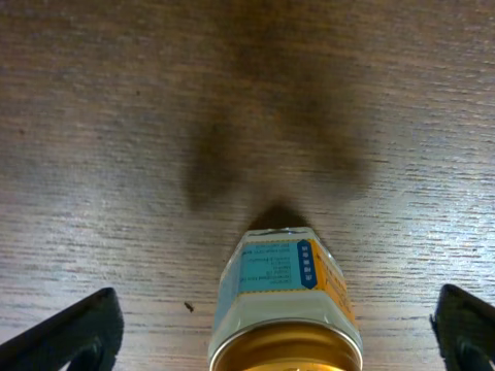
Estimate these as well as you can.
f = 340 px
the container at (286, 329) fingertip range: 0.7 in
